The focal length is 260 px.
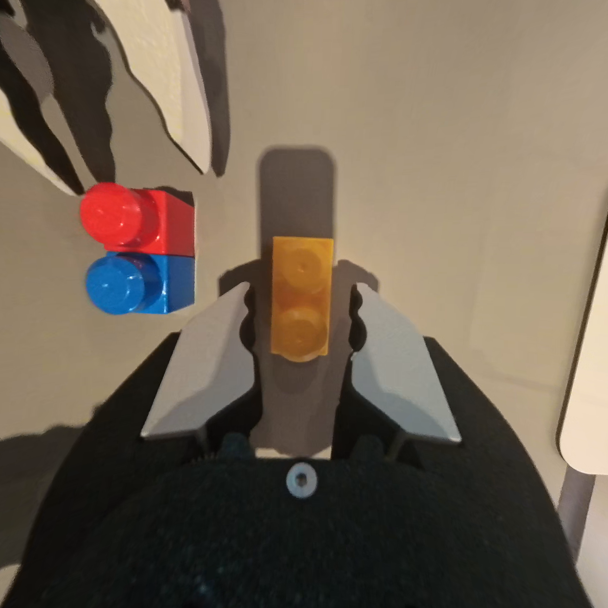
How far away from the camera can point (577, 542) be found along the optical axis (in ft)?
0.677

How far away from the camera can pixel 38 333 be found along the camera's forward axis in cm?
17.3

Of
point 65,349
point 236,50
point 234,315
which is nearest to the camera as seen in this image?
point 234,315

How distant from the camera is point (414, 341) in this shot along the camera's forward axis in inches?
3.52

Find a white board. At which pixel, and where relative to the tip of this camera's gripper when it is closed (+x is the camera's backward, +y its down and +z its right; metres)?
[585, 362], offset (-0.037, 0.051, 0.200)

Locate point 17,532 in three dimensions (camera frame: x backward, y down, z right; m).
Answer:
(-0.193, 0.173, -0.217)

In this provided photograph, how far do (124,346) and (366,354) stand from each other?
0.172m

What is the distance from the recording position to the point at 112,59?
5.94 inches

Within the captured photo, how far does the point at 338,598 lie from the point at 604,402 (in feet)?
0.859

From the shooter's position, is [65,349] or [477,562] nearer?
[477,562]

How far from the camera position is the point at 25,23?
5.79 inches

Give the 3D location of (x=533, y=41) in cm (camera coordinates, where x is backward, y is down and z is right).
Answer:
(-15.4, -15.9, 13.9)

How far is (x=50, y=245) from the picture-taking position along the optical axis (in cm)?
16.5

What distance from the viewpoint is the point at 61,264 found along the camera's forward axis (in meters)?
0.167

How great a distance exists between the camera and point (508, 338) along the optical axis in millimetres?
182

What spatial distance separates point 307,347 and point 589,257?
0.208 meters

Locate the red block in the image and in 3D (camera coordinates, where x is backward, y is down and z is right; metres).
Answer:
[138,223], at (-0.113, -0.036, -0.073)

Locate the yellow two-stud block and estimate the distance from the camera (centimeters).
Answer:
(300, 299), 12.3 centimeters

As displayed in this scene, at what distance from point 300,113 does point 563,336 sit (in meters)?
0.235
